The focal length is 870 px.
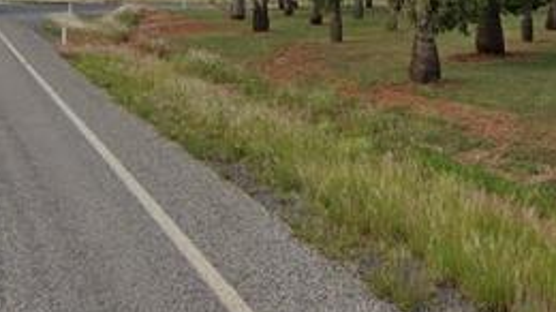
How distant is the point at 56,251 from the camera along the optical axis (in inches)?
355

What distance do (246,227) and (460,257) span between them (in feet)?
8.86

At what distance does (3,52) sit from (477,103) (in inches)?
869

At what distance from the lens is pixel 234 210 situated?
33.5 ft

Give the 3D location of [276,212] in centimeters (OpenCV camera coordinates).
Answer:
(1, 64, 1012)

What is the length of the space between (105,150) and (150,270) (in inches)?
261

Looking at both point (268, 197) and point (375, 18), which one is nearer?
point (268, 197)

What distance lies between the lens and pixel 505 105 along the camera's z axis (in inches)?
861

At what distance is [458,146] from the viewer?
1708 centimetres

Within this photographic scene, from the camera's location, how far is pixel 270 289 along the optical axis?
736 centimetres

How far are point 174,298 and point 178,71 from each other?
70.0 feet

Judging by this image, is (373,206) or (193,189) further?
(193,189)

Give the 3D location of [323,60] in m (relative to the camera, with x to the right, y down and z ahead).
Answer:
(1.90, -3.94, 36.09)

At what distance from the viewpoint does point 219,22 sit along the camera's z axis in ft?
213

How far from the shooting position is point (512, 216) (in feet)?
31.1

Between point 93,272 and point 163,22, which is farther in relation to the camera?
point 163,22

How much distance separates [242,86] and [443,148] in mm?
9967

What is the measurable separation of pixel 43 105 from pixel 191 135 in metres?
6.19

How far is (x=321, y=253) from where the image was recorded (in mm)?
8383

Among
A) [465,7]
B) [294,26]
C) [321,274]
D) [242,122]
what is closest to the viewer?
[321,274]

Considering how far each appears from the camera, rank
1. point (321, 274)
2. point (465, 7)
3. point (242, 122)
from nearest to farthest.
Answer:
point (321, 274) → point (242, 122) → point (465, 7)

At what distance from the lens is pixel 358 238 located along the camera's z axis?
8.73m

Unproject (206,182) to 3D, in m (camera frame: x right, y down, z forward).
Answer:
(-0.91, 0.34, 11.85)
